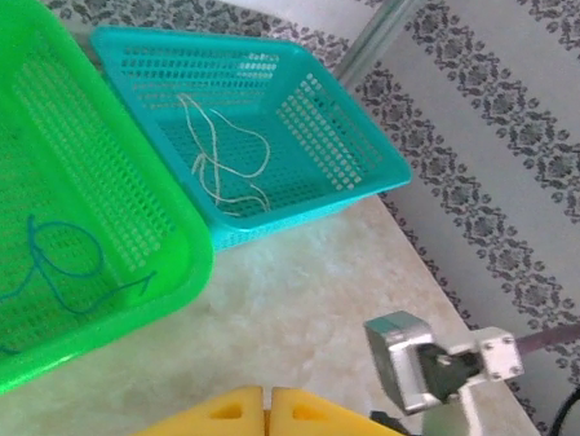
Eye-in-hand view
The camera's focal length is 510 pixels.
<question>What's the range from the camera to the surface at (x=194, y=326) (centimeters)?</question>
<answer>46.1</answer>
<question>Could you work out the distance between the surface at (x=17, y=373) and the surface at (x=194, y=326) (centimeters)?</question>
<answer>20.9</answer>
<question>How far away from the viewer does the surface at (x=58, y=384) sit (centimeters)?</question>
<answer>36.2</answer>
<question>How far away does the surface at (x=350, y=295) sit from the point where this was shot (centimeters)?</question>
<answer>61.0</answer>
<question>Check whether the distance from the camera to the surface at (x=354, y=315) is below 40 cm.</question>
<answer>No.</answer>
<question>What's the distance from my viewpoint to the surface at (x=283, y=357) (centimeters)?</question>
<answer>49.5</answer>
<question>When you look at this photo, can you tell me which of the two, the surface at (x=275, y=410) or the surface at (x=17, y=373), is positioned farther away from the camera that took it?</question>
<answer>surface at (x=17, y=373)</answer>
